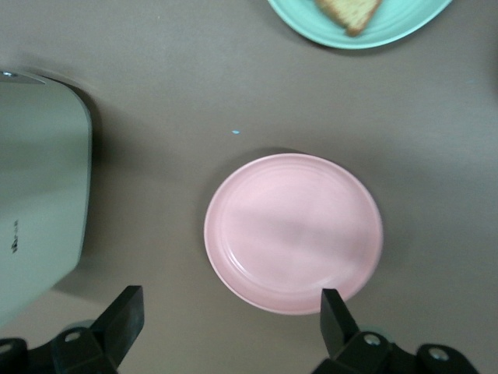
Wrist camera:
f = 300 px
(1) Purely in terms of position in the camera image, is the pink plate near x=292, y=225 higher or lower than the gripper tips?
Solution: higher
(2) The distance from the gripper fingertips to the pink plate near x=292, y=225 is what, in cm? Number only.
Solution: 20.6
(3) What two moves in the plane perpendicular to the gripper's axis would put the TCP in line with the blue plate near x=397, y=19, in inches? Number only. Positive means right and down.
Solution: [5.8, -8.3]
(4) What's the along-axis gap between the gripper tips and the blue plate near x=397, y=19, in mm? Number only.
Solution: 136
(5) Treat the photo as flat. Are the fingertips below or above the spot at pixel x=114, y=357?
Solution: above
